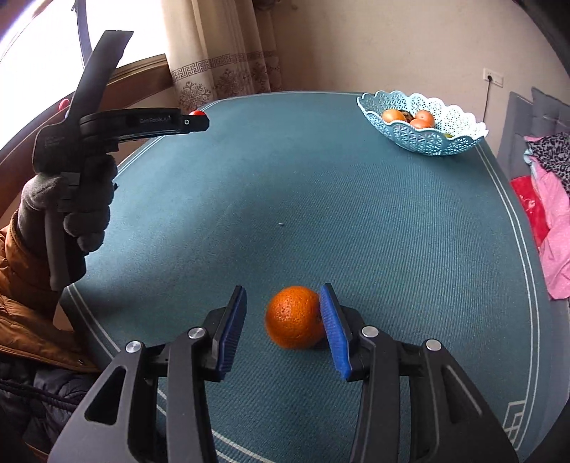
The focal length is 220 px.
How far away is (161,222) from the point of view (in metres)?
0.242

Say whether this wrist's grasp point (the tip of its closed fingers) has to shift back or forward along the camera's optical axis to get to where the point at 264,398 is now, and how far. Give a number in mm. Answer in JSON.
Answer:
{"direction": "back", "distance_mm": 18}

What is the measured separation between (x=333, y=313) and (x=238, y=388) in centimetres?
8.9

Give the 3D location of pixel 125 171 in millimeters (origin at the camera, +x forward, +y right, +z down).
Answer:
(392, -361, -147)

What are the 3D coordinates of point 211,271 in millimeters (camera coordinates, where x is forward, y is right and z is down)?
(186, -64, 32)

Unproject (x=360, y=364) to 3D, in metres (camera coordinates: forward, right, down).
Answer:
(0.064, 0.027, 0.046)

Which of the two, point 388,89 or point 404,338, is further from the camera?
point 388,89

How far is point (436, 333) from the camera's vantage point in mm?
112

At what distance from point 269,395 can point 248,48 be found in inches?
54.70

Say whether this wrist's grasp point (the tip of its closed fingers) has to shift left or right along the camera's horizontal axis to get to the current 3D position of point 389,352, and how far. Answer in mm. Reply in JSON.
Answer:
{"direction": "right", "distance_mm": 36}

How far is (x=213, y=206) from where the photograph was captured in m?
0.245

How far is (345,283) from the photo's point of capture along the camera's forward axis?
0.155 m

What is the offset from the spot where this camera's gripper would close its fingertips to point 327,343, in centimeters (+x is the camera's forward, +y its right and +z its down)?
(0.1, 2.8, 3.5)

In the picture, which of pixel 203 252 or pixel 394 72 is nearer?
pixel 203 252

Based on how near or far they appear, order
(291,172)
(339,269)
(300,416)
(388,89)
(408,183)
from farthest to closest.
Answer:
(388,89)
(291,172)
(408,183)
(339,269)
(300,416)

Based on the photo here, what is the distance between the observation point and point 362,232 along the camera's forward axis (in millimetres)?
184

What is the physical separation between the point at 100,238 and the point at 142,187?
0.206 m

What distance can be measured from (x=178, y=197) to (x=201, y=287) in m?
0.152

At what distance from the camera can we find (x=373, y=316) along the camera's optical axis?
0.133 meters

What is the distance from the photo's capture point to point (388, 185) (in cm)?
21.9

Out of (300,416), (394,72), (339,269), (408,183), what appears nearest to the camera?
(300,416)

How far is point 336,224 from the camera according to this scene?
19.5 centimetres

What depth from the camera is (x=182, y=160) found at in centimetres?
34.8

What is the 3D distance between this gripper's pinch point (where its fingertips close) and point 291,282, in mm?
37

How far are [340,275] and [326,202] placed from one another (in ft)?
0.283

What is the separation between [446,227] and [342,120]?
290 millimetres

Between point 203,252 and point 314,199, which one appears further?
point 314,199
